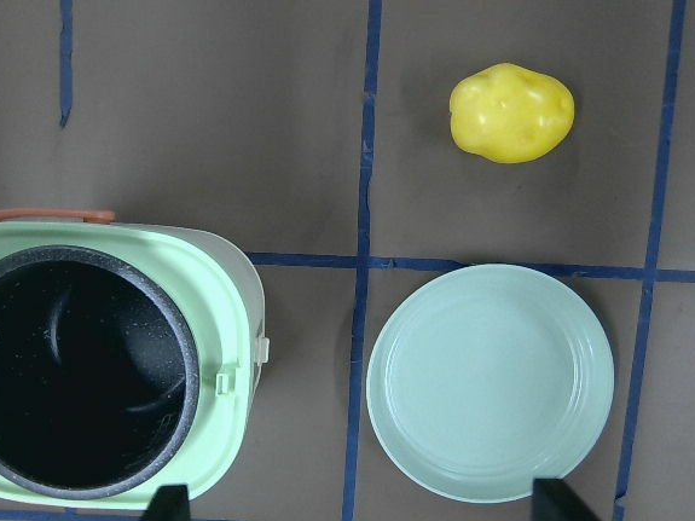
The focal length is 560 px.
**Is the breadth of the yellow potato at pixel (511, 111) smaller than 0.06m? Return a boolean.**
false

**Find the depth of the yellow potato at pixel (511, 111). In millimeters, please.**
402

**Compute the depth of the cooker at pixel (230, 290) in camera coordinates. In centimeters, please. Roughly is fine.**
30

